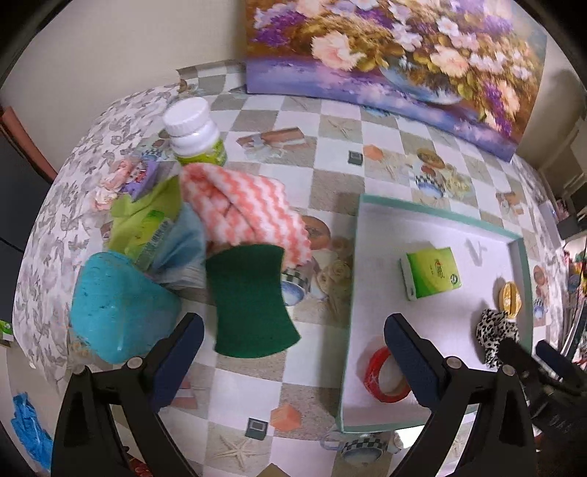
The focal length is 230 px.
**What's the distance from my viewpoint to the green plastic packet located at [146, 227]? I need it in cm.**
21 cm

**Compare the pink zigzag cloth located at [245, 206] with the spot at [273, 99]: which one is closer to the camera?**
The pink zigzag cloth located at [245, 206]

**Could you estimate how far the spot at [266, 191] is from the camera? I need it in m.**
0.21 m

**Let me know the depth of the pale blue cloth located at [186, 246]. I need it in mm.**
186 mm

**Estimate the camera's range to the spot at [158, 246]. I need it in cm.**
21 cm

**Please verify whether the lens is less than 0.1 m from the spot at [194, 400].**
No

